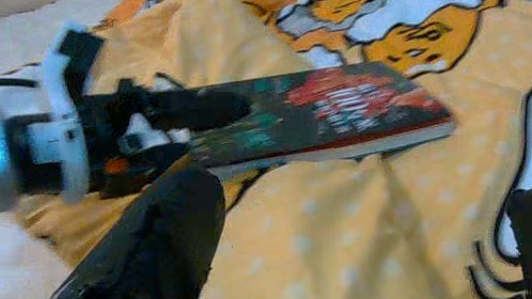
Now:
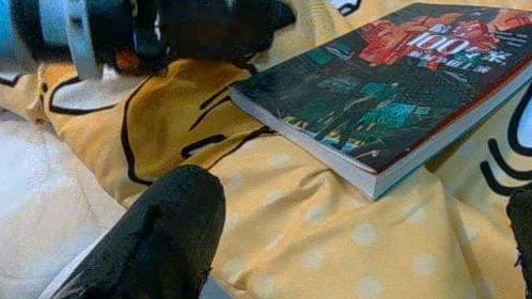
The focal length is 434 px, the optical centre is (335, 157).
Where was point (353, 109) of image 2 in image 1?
moved
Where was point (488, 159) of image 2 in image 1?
[473, 268]
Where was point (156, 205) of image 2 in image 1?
on the gripper
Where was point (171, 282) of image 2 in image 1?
on the gripper
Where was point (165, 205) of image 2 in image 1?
on the gripper
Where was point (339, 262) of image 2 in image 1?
out of view
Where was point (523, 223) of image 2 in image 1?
on the gripper
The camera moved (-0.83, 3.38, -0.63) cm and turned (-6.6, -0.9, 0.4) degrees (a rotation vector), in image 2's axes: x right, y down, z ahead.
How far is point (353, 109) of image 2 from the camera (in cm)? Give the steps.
Match in image 1: it moved, so can't triangulate
Estimated depth ≈ 26.2 cm
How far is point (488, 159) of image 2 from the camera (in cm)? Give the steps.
Match in image 1: (473, 268)
Lens distortion: small
Without the rotation = (473, 268) rotated by (6.6, 0.9, -0.4) degrees = (478, 215)
Shift in y = 215 − 159 = 56 px
Pixels from centre = 215 − 157 = 58 px
Depth = (focal length × move down − pixels from centre × move ahead) / shift = (434 × 3.38 − 58 × (-0.63)) / 56 = (1466.92 − (-36.54)) / 56 = 1503.46 / 56 = 26.8 cm
